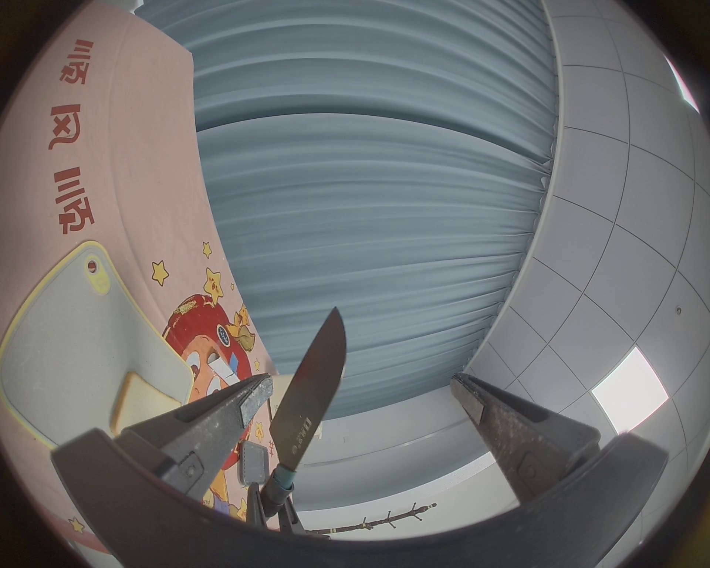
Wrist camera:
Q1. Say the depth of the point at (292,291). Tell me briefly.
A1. Roughly 114 centimeters from the viewpoint.

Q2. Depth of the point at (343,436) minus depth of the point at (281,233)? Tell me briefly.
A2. 131 centimeters behind.

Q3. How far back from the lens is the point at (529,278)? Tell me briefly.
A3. Looks like 149 centimeters.

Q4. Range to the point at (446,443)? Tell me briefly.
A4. 206 centimeters from the camera.

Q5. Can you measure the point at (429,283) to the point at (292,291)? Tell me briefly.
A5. I get 97 centimeters.

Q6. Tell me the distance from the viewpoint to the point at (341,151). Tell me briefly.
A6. Around 76 centimeters.

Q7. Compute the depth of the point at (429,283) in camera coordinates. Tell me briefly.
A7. I'd say 138 centimeters.

